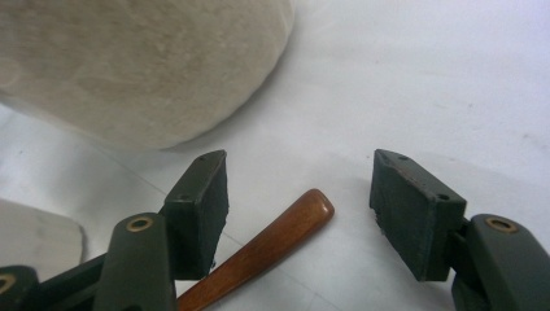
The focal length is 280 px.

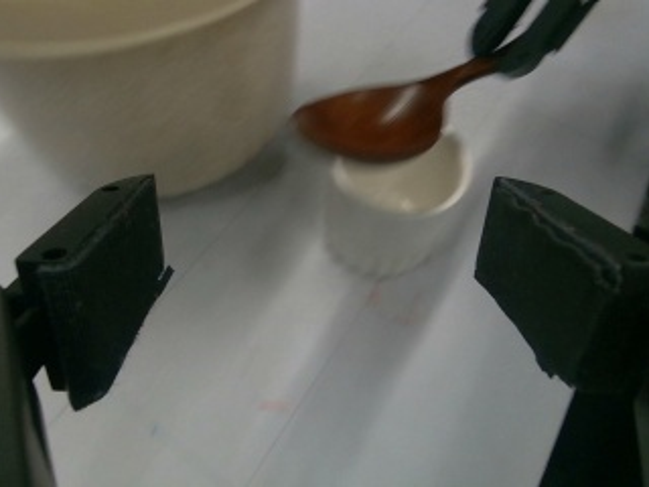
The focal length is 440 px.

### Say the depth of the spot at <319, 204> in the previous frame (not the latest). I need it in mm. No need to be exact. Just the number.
118

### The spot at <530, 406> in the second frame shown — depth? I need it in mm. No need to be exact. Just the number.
222

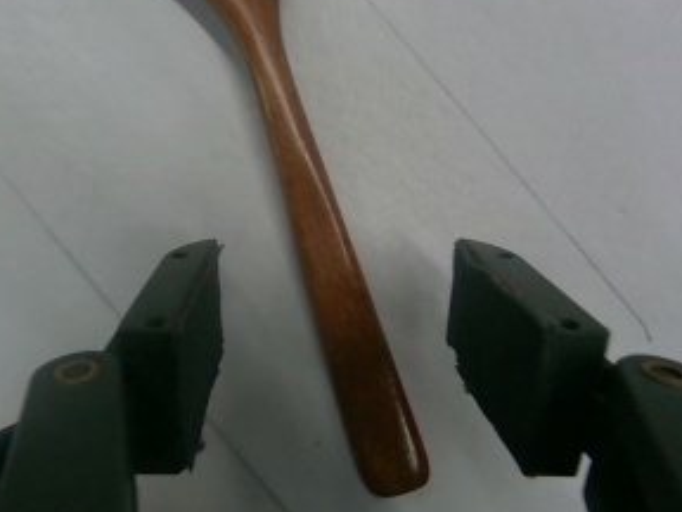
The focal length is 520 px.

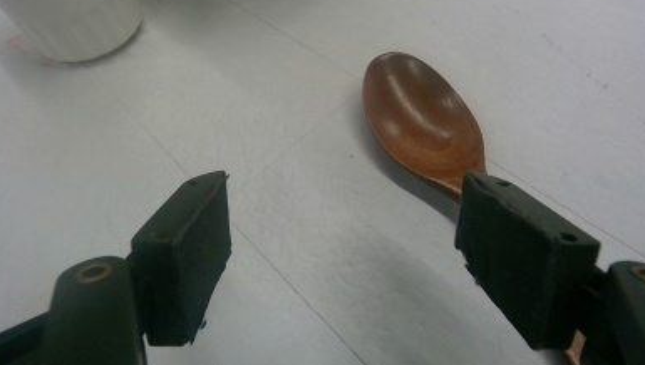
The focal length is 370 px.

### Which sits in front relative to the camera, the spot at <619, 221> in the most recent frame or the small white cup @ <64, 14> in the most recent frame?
spot at <619, 221> in the most recent frame

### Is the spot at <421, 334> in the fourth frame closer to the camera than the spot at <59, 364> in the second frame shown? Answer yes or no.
no

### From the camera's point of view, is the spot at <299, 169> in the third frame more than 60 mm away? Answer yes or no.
yes

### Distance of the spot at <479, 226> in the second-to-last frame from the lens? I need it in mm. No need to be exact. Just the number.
126

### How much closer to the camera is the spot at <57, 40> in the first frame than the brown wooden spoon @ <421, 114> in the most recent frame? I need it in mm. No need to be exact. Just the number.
59

